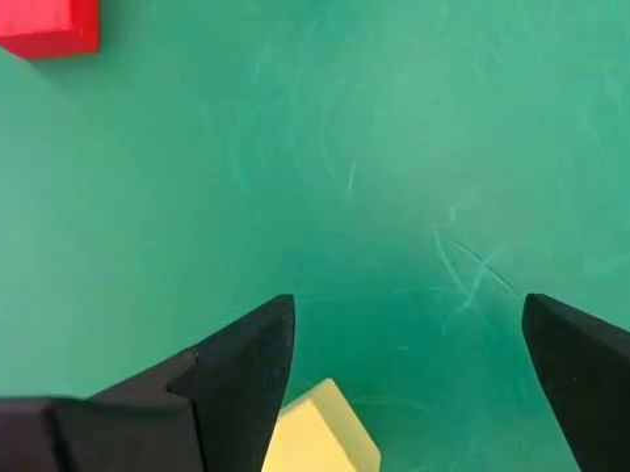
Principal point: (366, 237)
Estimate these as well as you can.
(1) How far is the salmon-red bar from the fingertips along the camera's axes (x right, y down, z forward)? Express x, y, z in centimetres as the signed offset from the fingertips to it.
Solution: (-11.7, -8.7, 2.8)
